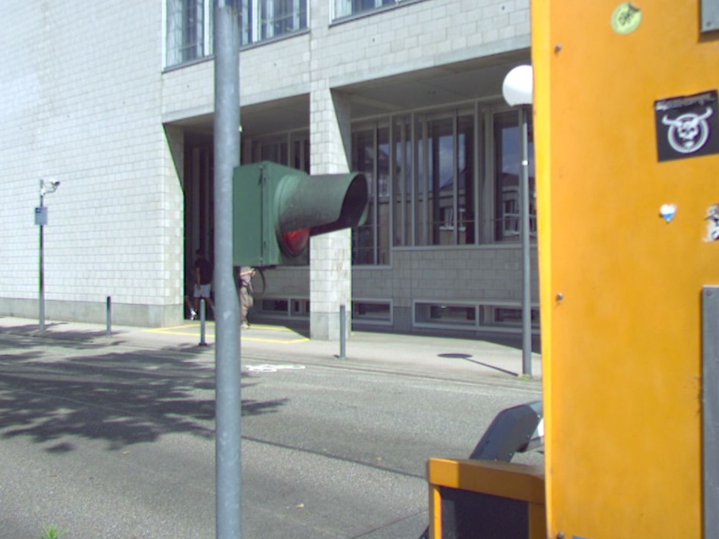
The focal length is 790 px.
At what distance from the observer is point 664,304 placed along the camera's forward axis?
4792 millimetres

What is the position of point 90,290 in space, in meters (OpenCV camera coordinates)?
(-6.97, 0.54, 20.43)

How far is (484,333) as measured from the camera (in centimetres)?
1586

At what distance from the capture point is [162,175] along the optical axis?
731 inches

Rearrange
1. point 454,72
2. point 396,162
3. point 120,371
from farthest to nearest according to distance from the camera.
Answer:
point 396,162, point 454,72, point 120,371

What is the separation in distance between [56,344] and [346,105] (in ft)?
23.6

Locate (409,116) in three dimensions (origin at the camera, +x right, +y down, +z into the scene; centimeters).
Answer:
(112, -334, 1765)

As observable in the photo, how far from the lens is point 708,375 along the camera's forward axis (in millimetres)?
10152

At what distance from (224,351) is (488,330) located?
540cm

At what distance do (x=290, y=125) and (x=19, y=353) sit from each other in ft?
28.6

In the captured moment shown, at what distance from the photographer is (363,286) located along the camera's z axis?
1783 centimetres

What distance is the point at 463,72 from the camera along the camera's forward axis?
14.1 m

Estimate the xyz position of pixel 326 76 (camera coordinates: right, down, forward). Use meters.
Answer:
(-0.63, -3.58, 15.01)

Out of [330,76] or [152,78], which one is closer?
[330,76]

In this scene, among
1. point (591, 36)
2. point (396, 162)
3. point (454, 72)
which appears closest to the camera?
point (591, 36)

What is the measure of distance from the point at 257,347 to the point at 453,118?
858 cm

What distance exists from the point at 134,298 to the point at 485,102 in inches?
372

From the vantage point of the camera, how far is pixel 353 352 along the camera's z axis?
42.3ft

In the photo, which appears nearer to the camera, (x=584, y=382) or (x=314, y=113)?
(x=584, y=382)

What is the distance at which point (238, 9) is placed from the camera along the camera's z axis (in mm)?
2299

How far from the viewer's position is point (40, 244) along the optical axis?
2225 centimetres

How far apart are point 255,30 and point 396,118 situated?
15.5 m

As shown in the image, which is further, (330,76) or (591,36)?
(330,76)
